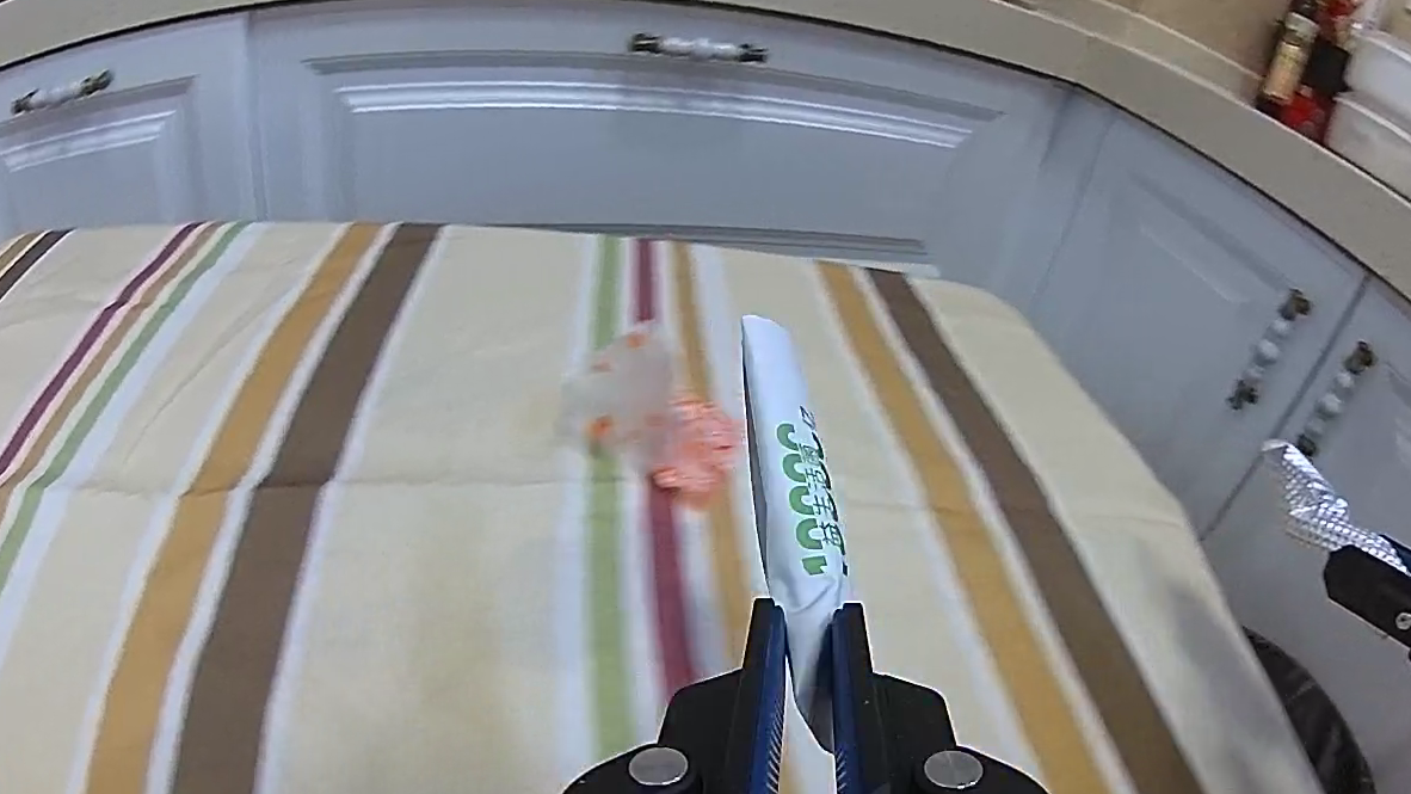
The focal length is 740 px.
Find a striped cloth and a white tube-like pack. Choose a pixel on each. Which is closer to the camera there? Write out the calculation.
Striped cloth: pixel (234, 543), depth ≈ 19.0 cm
White tube-like pack: pixel (798, 522), depth ≈ 13.7 cm
Depths: 13.7 < 19.0
Closer: white tube-like pack
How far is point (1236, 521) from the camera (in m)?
0.58
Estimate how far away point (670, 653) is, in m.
0.21
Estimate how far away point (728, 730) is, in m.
0.09
